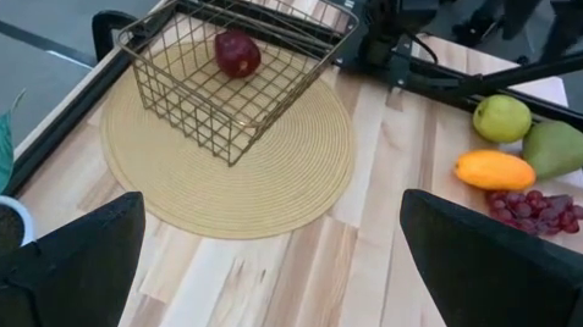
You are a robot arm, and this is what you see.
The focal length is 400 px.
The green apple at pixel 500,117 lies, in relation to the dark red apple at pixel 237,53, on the right side of it in the image.
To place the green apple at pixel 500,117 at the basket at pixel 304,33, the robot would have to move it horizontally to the left in the image.
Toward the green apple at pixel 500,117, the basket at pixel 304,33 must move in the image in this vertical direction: down.
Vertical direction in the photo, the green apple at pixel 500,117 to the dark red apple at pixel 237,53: up.
